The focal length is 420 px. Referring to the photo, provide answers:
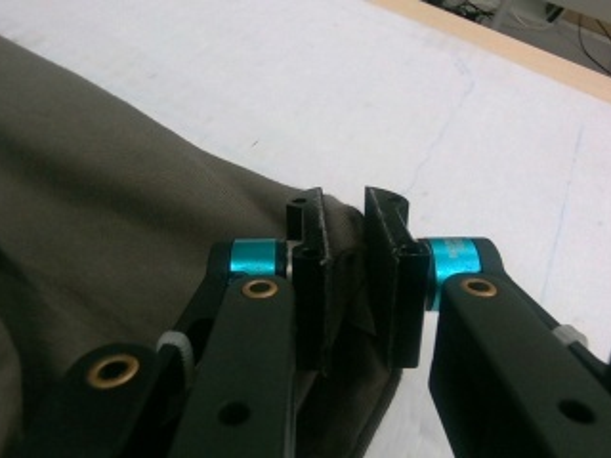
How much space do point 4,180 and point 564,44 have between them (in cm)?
217.8

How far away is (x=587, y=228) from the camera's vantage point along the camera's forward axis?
202 millimetres

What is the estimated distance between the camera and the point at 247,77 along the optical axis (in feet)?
0.784

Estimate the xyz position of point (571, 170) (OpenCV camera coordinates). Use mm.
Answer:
(147, -32, 228)

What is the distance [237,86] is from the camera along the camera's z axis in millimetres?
232

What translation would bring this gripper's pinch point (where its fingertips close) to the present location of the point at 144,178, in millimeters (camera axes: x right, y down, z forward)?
(-56, -22, 11)

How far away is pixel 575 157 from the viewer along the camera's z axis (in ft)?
0.774

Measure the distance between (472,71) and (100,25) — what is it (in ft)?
0.788

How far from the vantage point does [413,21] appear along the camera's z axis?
31.1 centimetres

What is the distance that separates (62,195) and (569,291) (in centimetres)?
20.0

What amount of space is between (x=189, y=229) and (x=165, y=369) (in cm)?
7.6

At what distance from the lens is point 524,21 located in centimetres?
178.7

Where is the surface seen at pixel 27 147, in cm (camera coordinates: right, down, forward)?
(-9.0, -2.6, 13.2)

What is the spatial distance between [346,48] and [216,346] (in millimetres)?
259

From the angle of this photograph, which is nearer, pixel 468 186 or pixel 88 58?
pixel 468 186

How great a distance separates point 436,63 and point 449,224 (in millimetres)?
140

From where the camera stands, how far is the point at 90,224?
0.129 meters

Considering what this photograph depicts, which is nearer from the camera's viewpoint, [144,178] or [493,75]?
[144,178]

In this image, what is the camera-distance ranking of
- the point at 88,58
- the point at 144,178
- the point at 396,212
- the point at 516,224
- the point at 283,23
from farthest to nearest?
the point at 283,23
the point at 88,58
the point at 516,224
the point at 144,178
the point at 396,212

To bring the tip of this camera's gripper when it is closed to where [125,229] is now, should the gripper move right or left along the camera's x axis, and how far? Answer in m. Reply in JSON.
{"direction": "left", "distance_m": 0.064}

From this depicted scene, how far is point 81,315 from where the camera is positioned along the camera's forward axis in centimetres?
12.1

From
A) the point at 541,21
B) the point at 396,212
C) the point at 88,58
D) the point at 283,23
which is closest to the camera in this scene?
the point at 396,212

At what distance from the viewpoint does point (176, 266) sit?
0.413 feet

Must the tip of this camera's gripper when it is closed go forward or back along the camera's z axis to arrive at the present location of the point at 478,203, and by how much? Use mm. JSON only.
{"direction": "forward", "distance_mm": 90}

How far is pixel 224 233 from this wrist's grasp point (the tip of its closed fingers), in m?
0.037

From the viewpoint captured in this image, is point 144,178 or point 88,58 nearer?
point 144,178

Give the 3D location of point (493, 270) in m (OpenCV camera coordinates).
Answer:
(0.037, 0.008, 0.081)
